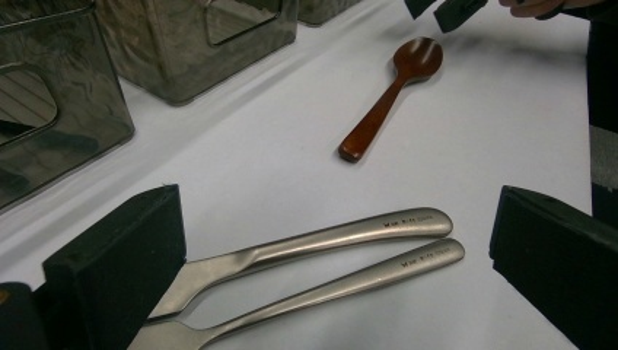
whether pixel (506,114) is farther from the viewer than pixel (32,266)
yes
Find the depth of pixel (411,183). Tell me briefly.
About 0.197 m from the camera.
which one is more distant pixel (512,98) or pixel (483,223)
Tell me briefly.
Pixel (512,98), by depth.
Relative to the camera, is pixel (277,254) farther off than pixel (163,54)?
no
